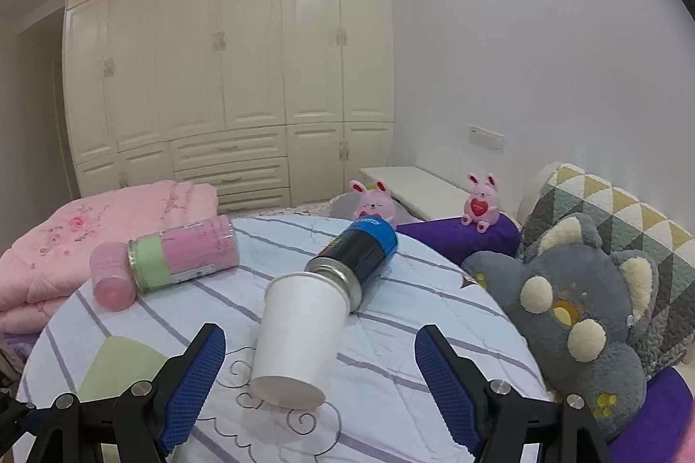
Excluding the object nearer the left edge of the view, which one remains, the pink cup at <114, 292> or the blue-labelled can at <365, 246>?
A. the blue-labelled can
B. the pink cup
A
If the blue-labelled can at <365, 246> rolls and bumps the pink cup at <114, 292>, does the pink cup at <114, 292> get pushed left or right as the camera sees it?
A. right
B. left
B
